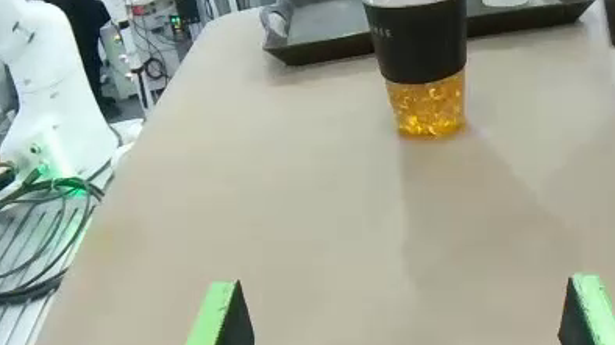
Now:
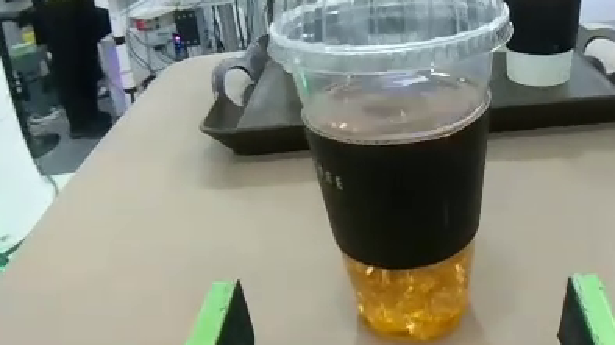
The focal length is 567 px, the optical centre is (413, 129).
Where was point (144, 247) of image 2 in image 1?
[238, 122]
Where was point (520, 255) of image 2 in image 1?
[496, 96]
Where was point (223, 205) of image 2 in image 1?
[289, 94]
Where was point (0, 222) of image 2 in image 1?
[76, 158]
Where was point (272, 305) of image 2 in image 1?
[339, 135]
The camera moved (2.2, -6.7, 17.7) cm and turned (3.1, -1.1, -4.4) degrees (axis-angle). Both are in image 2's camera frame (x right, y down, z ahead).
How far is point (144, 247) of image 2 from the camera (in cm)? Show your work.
In image 1: (238, 122)
Lens distortion: too large to triangulate
Estimated depth ≈ 33.0 cm
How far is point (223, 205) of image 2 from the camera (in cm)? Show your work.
In image 1: (289, 94)
Lens distortion: too large to triangulate
Estimated depth ≈ 37.5 cm
